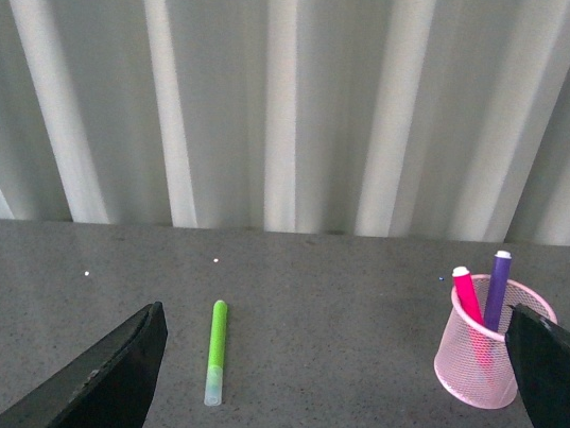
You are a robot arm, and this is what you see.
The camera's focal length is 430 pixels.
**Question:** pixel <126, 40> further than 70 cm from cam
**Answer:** No.

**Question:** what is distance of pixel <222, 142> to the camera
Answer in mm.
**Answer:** About 619 mm.

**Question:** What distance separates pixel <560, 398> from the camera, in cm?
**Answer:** About 7.9 cm.

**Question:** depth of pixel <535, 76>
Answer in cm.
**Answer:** About 52.0 cm.

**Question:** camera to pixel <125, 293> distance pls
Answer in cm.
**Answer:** About 52.5 cm.

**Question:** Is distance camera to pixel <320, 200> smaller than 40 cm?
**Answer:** No.

